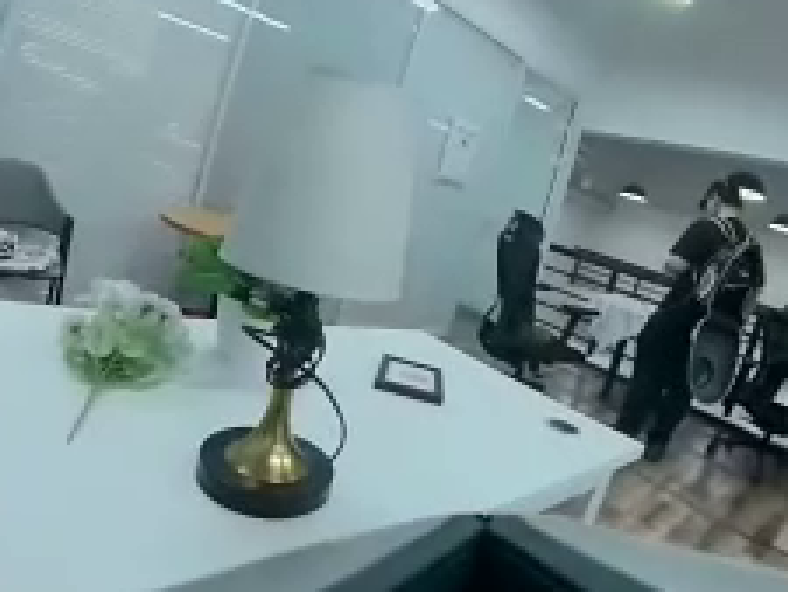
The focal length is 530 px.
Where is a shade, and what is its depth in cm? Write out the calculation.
Position in the image: (323, 208)
Opposite edges: (307, 289), (351, 80)
Size in pixels = sqrt((351 - 307)**2 + (289 - 80)**2) = 214 px
True size ~ 16.1 cm
Depth = focal length * true size / size in pixels = 530 * 16.1 / 214 = 39.9 cm
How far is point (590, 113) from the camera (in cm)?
446.4
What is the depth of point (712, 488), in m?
2.492
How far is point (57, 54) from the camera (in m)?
1.845
